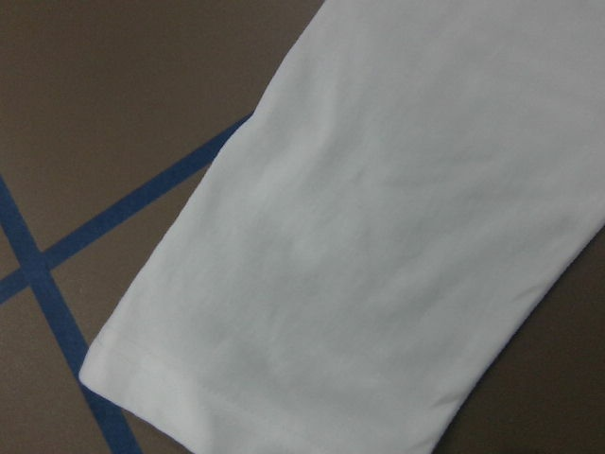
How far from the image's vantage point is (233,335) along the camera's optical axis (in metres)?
0.172

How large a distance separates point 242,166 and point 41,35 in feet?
0.447

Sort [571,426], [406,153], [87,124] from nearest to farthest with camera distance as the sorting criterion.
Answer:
1. [571,426]
2. [406,153]
3. [87,124]

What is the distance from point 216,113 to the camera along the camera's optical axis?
0.203 meters

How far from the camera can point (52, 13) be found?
9.09 inches

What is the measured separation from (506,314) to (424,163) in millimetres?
68

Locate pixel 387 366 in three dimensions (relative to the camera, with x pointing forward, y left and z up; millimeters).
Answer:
(163, -31, -51)

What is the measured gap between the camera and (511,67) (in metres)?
0.194

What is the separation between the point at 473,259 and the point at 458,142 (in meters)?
0.051

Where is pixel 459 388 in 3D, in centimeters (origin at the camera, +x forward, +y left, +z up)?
(15.9, -5.7, -5.7)

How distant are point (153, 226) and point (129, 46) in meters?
0.097

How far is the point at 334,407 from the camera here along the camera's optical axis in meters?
0.161

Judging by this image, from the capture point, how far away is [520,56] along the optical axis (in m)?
0.195

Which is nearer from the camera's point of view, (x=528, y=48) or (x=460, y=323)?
(x=460, y=323)

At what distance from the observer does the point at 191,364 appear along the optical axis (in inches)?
6.72

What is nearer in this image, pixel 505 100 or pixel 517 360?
pixel 517 360

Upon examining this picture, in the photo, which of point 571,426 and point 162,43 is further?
point 162,43

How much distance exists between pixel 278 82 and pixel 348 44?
3.8cm

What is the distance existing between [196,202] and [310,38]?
96mm

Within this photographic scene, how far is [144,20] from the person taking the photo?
0.223 meters

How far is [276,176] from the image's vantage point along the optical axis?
191 millimetres

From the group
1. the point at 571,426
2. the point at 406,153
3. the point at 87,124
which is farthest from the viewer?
the point at 87,124

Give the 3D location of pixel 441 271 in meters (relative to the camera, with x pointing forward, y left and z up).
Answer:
(0.171, -0.054, -0.016)
